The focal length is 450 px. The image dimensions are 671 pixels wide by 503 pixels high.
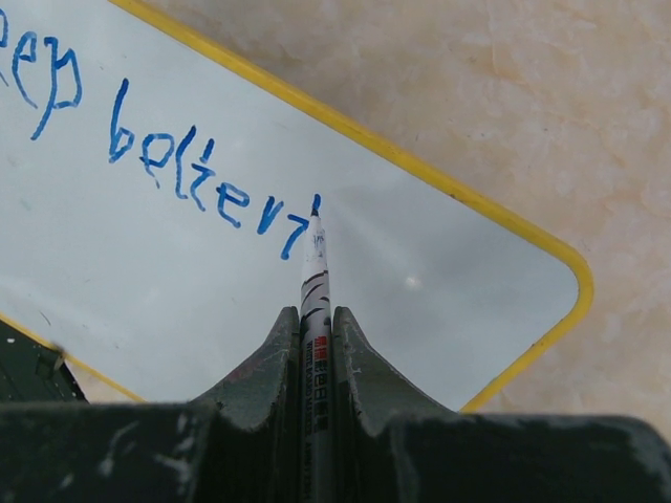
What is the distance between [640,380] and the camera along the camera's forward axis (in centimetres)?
38.2

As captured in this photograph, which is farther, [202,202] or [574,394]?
[574,394]

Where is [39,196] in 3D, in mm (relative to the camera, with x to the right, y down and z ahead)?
(-176, -33, 267)

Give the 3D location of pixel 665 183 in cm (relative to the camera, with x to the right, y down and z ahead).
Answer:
(28.6, -5.8, 38.9)

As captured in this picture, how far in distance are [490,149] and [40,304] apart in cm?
37.5

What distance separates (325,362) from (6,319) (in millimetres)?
344

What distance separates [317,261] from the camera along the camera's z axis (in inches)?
6.40

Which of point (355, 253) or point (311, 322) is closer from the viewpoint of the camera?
point (311, 322)

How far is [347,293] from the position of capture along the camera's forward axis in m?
0.236

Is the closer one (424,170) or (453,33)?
(424,170)

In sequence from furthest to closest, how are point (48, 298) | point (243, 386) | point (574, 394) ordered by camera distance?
point (574, 394) > point (48, 298) > point (243, 386)

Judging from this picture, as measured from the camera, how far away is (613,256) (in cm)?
38.7

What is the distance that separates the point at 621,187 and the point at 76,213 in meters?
0.420

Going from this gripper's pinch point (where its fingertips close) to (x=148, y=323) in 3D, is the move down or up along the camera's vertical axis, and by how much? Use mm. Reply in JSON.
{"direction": "down", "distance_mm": 26}

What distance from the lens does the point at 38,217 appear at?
27.7cm

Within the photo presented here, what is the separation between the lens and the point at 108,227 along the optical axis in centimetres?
26.3

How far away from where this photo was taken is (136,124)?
220 mm

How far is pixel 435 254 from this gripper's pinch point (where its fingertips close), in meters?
0.083

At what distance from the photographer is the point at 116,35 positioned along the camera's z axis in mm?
200

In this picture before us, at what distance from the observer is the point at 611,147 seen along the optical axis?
1.283 feet

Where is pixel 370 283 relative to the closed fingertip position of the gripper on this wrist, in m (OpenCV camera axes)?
(0.022, -0.005, 0.081)

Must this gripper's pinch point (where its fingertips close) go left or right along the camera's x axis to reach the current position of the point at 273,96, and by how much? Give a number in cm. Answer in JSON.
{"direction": "left", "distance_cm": 2.3}

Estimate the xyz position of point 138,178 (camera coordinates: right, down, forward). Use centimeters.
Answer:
(-10.3, -3.8, 23.7)

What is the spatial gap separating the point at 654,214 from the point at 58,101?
17.64 inches

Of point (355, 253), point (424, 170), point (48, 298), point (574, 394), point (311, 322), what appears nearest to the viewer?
point (311, 322)

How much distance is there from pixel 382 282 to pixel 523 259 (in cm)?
6.7

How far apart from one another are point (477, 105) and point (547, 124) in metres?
0.063
